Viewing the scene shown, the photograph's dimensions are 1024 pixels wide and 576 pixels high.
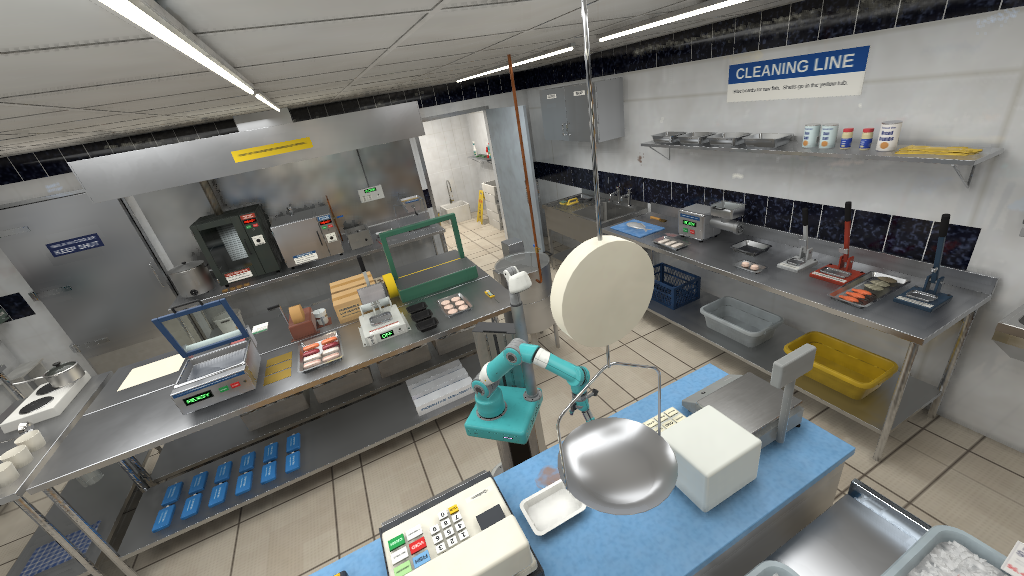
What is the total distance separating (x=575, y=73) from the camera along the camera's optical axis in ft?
15.22

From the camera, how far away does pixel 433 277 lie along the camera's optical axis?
3.29 metres

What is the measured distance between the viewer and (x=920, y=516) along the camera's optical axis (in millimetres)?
2053

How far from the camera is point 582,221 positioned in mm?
4375

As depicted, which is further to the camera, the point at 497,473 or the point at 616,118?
the point at 616,118

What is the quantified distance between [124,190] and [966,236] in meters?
6.03

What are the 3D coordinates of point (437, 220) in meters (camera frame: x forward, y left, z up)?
(3.359, 0.618, 0.560)

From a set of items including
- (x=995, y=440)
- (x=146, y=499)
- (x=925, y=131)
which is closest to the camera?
(x=925, y=131)

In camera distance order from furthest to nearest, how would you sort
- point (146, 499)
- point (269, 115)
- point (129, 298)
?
point (129, 298), point (269, 115), point (146, 499)

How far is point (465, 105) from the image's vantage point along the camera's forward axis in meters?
5.43

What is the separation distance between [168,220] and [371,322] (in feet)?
11.13

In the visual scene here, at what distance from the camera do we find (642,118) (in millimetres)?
3956

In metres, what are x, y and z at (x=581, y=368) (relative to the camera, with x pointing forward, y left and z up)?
(1.509, -0.259, -0.300)

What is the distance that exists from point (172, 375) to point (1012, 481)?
5.03 m

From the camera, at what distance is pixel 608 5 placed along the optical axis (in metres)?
1.40

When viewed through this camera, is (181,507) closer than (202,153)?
Yes

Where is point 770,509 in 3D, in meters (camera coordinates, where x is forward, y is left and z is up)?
(1.343, -0.857, -0.735)

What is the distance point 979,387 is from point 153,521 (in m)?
5.01

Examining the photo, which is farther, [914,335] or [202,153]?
[202,153]

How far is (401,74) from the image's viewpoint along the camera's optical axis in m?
2.71

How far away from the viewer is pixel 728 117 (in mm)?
3159

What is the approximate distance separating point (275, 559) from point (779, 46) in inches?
178.10

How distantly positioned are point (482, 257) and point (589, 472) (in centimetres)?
523.3
